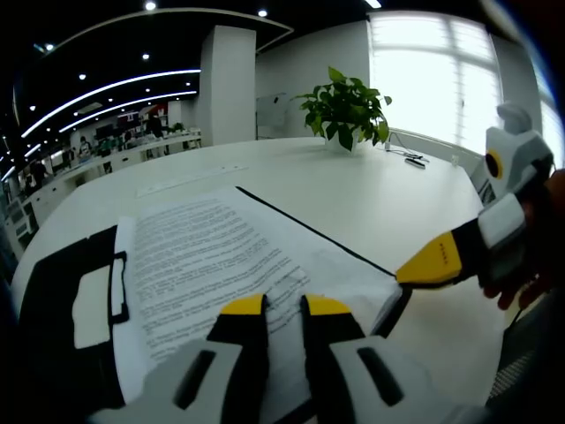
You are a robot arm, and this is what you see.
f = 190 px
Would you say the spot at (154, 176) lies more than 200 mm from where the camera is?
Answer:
yes
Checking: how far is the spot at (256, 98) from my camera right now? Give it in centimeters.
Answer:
332.6 cm
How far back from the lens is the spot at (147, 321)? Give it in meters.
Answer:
0.088 m
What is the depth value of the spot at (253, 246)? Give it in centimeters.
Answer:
17.4 cm
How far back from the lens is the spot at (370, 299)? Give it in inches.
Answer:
4.3 in
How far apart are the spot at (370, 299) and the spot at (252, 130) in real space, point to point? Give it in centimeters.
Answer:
310.2 cm
